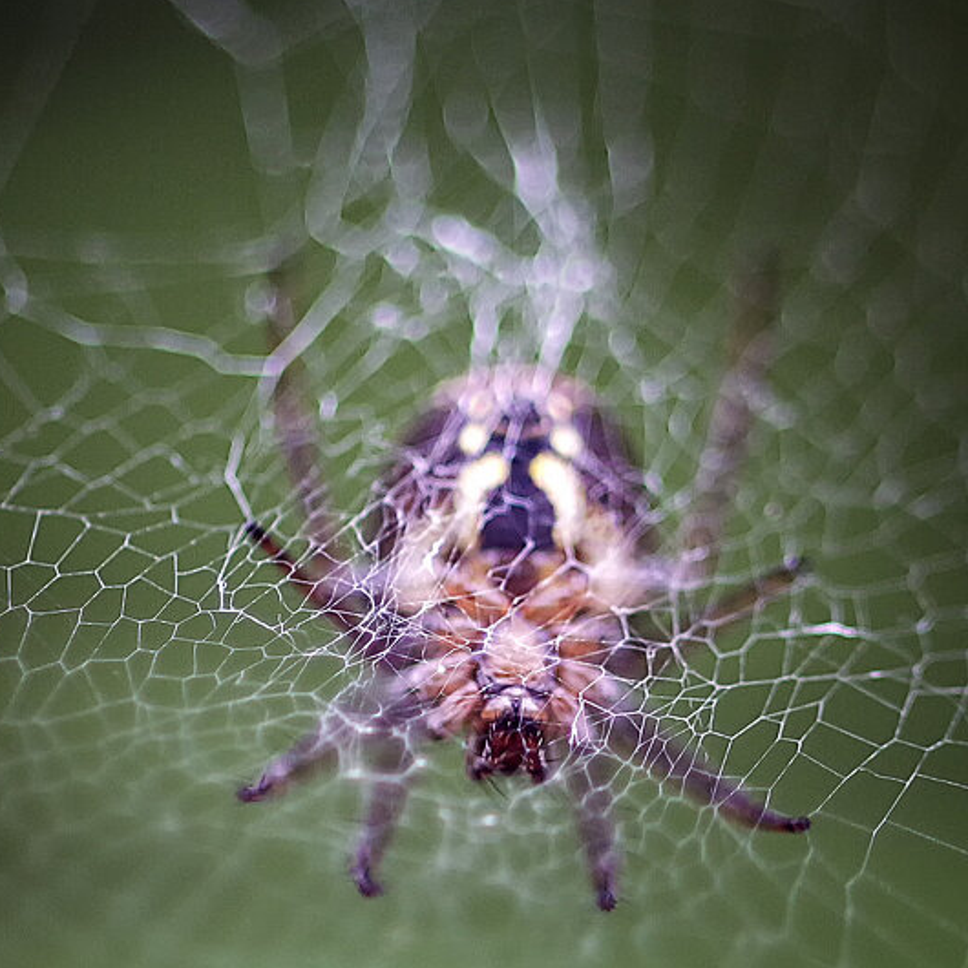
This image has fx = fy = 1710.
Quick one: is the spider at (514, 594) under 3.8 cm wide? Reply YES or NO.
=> YES.
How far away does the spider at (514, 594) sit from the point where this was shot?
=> About 2.0 in.
